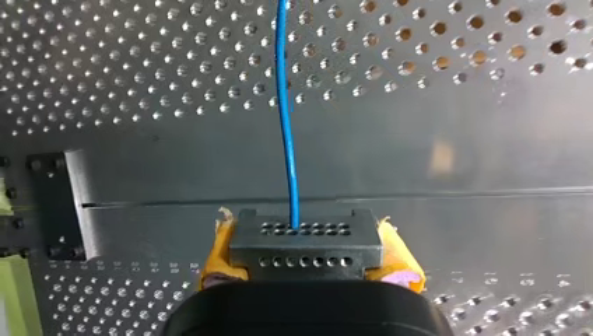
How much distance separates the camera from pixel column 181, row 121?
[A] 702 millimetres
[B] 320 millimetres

B

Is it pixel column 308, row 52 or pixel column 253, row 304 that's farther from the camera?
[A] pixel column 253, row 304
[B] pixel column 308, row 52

B

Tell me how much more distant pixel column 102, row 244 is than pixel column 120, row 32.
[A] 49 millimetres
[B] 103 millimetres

A

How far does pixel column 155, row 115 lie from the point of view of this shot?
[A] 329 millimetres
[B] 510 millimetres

A

